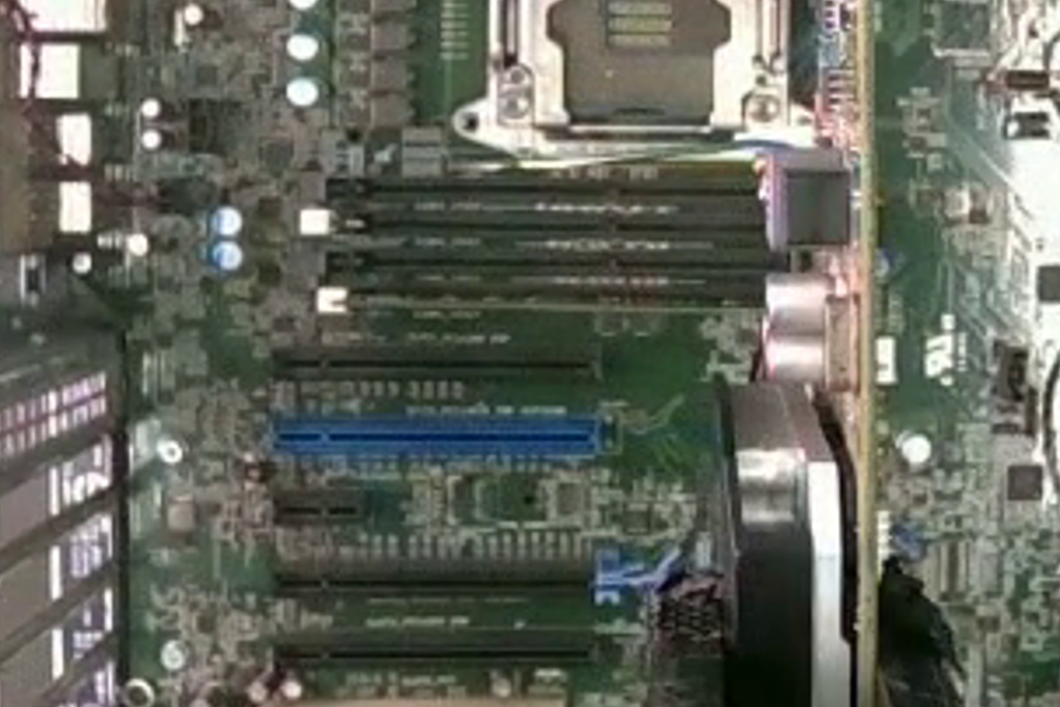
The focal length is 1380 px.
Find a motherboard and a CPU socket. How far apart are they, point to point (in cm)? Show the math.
Motherboard: at (435, 330), depth ≈ 38.7 cm
CPU socket: at (638, 33), depth ≈ 38.6 cm
Offset across the image ≈ 10.1 cm
Depth offset = 38.7 - 38.6 = 0.1 cm
Straight-line distance = √(offset across the image² + depth offset²) = √(10.1² + 0.1²) = 10.1 cm
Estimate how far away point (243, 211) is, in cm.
38.3
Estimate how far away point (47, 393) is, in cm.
33.4
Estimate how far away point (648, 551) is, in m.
0.394
